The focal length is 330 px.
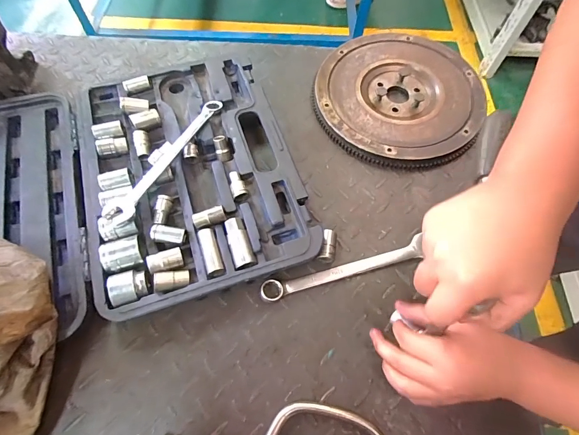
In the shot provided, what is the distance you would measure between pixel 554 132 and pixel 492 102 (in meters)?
1.499

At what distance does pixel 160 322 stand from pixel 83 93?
14.73 inches

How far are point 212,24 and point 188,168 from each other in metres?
1.481

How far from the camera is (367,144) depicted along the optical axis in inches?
19.72

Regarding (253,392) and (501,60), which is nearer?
(253,392)

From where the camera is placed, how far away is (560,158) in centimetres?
25.1

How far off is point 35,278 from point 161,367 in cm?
16.3

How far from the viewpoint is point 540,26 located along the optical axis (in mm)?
1528

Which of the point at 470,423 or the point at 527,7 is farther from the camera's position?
the point at 527,7

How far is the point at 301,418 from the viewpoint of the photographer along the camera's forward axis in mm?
361

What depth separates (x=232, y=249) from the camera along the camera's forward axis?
0.405 meters

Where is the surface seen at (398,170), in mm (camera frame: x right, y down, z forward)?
(164, -70, 501)

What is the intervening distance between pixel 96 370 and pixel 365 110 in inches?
19.92

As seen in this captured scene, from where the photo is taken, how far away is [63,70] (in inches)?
23.18

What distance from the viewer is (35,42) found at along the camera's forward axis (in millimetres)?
618

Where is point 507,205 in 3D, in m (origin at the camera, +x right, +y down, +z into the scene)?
(0.161, -0.009, 0.248)

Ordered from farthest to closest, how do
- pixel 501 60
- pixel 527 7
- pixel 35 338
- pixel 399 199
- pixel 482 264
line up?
1. pixel 501 60
2. pixel 527 7
3. pixel 399 199
4. pixel 35 338
5. pixel 482 264

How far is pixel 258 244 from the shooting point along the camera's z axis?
40.7 cm

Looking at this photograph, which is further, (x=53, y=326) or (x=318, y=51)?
(x=318, y=51)

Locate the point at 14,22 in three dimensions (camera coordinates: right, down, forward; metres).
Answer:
(-1.656, -1.178, 2.016)

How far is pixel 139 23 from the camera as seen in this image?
5.496 ft

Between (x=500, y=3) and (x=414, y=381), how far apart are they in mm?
2023

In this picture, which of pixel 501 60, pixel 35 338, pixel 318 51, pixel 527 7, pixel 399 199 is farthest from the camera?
pixel 501 60
